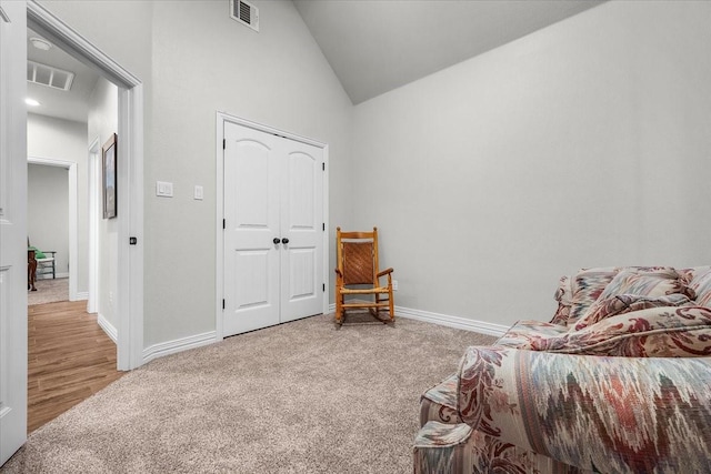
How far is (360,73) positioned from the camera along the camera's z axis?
12.2 feet

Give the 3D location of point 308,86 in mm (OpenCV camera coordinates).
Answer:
(-526, -1683, 3598)

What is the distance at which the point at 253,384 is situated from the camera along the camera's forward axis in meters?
1.95

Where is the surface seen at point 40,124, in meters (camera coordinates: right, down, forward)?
(-4.78, -1.70, 4.90)

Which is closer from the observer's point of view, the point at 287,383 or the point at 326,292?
the point at 287,383

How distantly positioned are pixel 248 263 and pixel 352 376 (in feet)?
5.07

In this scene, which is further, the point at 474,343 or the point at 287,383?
the point at 474,343

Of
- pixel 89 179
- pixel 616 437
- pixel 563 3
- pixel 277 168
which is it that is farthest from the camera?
pixel 89 179

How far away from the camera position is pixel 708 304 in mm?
891

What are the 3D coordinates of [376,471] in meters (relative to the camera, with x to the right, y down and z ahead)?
(0.08, 0.89, 1.22)

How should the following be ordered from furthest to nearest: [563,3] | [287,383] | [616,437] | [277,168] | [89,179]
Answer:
1. [89,179]
2. [277,168]
3. [563,3]
4. [287,383]
5. [616,437]

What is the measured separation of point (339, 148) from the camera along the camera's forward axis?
3943mm

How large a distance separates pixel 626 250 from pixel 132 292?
3470mm

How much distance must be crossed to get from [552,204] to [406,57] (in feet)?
6.72

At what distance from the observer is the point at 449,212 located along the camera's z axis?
10.6ft

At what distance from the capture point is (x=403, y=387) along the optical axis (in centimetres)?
189

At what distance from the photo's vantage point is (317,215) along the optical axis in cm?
369

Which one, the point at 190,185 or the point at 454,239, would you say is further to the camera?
the point at 454,239

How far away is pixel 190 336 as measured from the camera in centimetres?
260

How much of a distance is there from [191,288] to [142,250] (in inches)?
19.5

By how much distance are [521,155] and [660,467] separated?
8.83 feet

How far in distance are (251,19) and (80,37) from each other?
5.46 feet

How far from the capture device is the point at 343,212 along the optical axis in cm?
398
